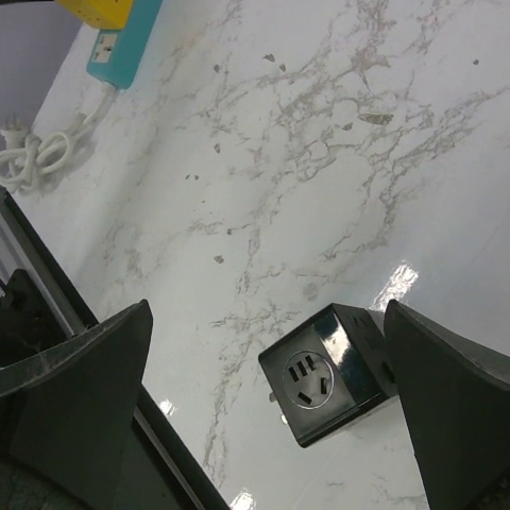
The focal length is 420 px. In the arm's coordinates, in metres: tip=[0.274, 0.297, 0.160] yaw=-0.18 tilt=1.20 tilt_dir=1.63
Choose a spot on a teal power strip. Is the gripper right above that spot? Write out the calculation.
Teal power strip: pixel (117, 53)
Spot straight below the gripper: (360, 331)
Gap right in the image ≈ -0.263 m
Gap up in the image ≈ 0.315 m
Image right, in the arm's axes = (cos(yaw), sin(yaw)) = (cos(-0.18), sin(-0.18)) = (0.984, -0.179)
Image up, in the arm's axes = (-sin(yaw), cos(yaw)) = (0.179, 0.984)
Move = gap right × image right + gap up × image up = -0.263 × (0.984, -0.179) + 0.315 × (0.179, 0.984) = (-0.202, 0.357) m
Goal = tip + move = (0.274, 0.297) + (-0.202, 0.357) = (0.072, 0.654) m
Length of the move = √((-0.202)² + 0.357²) = 0.410 m
Lined up (within 0.02 m)? 0.410 ≥ 0.02, so no
